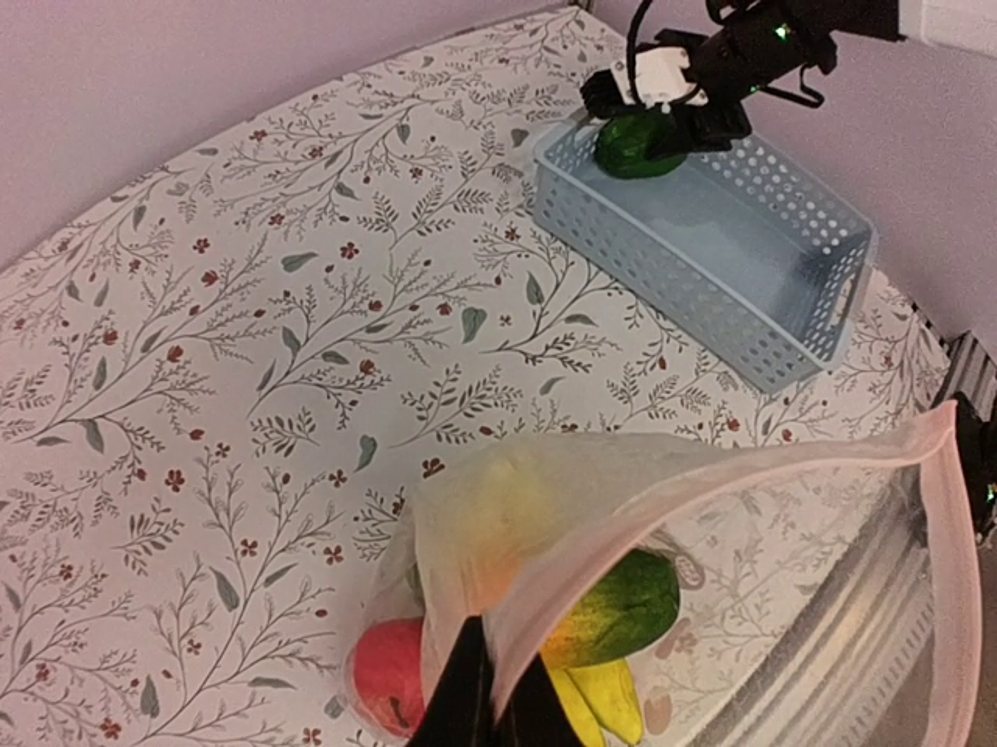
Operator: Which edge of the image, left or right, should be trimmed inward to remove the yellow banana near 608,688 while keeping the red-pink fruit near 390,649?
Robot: Right.
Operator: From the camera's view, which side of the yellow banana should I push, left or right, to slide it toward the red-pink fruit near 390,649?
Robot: Right.
